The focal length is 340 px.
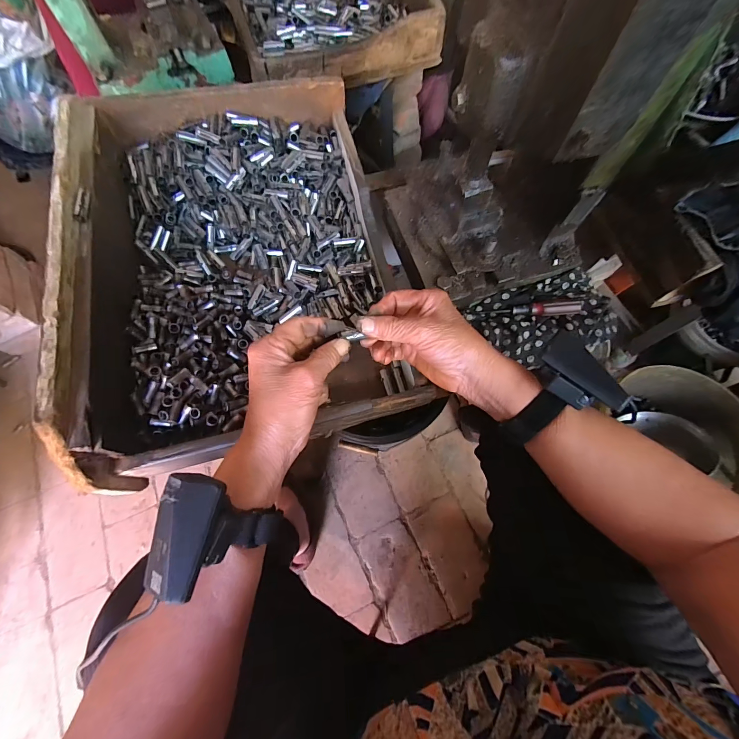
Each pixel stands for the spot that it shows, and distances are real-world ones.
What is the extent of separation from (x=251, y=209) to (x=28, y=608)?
0.874m

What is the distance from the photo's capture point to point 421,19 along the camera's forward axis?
1.764 feet

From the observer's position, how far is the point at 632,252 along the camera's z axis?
0.477 metres

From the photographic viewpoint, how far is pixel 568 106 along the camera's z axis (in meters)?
0.247

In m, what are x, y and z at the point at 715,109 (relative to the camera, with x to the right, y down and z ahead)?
(0.464, -0.349, 0.455)

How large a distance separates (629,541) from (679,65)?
0.388 meters

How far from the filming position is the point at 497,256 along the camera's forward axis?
1.392 feet

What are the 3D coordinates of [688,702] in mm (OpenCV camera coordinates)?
(201, 210, 214)

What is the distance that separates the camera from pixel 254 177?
0.488m

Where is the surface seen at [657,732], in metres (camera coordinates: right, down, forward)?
(0.171, 0.215, 0.201)

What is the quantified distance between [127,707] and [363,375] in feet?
1.094

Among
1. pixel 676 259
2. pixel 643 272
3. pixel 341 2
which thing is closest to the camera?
pixel 676 259

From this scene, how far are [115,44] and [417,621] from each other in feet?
3.781

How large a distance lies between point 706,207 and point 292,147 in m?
0.543

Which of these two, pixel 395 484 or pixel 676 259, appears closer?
pixel 676 259

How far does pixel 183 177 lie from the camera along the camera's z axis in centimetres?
47.1

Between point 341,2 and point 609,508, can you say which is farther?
point 341,2

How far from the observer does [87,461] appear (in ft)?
1.008

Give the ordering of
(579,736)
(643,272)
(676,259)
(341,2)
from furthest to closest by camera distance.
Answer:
(341,2) → (643,272) → (676,259) → (579,736)

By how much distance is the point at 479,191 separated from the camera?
393 mm

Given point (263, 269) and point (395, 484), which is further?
point (395, 484)

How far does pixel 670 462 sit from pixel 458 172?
0.351 meters

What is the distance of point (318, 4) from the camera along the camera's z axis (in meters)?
0.618
